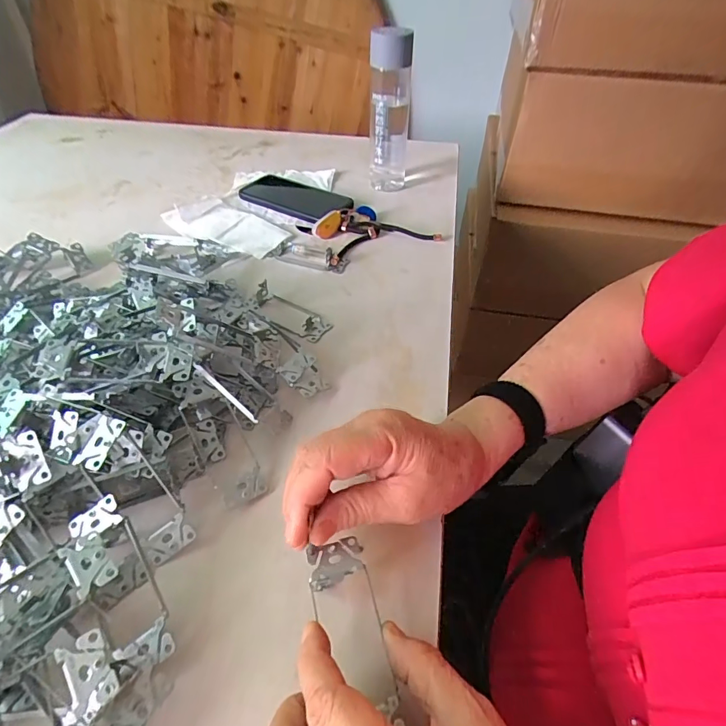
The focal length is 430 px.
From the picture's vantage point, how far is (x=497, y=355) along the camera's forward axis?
0.98m

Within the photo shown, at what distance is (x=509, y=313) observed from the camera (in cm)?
90.9

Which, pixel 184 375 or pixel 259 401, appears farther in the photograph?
pixel 259 401

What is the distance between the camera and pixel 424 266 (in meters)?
0.54

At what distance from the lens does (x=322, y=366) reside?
40.7 cm

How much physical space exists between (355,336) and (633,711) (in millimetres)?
337

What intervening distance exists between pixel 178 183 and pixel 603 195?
0.70 metres

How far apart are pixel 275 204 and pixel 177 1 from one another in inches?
36.56

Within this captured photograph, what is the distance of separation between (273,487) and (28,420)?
7.02 inches

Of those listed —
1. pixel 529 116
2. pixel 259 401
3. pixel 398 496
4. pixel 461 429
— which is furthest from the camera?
pixel 529 116

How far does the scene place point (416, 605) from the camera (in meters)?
0.27

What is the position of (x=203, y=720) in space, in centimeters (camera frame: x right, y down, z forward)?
(-8.6, 19.3, 23.3)

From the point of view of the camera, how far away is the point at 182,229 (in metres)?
0.58

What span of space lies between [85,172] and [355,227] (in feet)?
1.53

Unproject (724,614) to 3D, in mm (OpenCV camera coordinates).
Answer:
(144, 100, 172)

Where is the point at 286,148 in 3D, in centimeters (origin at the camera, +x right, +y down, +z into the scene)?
(-13.6, -38.3, 76.9)

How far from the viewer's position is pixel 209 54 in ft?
4.07

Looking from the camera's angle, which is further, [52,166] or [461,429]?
[52,166]

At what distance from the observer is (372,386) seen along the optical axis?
1.323 ft

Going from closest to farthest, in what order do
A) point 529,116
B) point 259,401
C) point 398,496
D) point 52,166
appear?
point 398,496 < point 259,401 < point 529,116 < point 52,166

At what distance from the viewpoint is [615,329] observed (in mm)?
336

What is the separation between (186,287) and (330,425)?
0.655ft

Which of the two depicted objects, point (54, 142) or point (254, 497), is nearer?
point (254, 497)
